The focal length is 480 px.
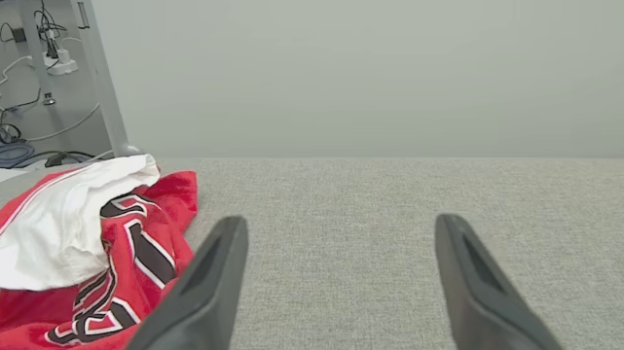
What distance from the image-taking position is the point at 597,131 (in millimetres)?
674

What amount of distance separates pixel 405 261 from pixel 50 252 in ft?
0.703

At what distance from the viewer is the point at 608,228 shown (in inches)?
13.40

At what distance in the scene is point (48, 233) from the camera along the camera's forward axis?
0.261 m

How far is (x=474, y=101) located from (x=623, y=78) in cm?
19.7

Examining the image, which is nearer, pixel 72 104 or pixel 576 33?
pixel 576 33

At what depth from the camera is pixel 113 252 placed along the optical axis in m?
0.253

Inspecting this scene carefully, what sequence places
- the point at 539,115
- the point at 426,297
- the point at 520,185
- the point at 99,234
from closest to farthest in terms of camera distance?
the point at 99,234 → the point at 426,297 → the point at 520,185 → the point at 539,115

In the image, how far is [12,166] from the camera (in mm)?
1191

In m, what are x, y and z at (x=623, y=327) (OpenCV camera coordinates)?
(0.178, 0.087, 0.261)

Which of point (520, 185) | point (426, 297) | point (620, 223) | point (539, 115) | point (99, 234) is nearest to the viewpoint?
point (99, 234)

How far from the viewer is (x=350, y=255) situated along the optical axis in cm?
32.4

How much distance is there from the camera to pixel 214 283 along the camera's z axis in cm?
8.3

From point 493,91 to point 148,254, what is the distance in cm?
53.7

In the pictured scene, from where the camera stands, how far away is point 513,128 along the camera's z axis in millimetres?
682

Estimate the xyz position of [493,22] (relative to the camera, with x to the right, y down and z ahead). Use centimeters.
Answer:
(23.1, -19.4, 60.9)

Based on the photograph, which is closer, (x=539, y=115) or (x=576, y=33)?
(x=576, y=33)

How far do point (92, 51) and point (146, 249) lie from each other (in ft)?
1.598

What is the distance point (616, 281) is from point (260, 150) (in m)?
0.527

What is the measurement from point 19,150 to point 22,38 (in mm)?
1226

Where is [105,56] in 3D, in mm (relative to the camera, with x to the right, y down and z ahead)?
(-288, -165, 675)

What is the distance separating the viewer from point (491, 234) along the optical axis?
33.7 centimetres
